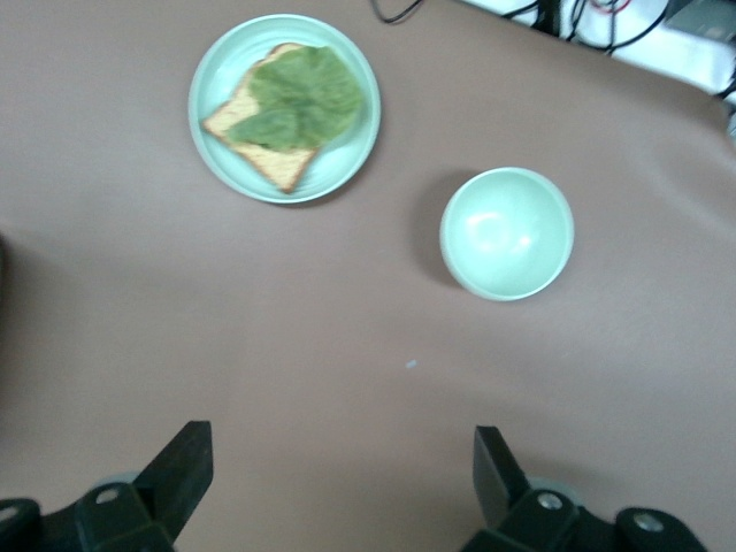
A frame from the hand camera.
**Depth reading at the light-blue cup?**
The camera is 49.9 centimeters from the light-blue cup.

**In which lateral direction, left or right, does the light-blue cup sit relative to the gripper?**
Right, that's it.

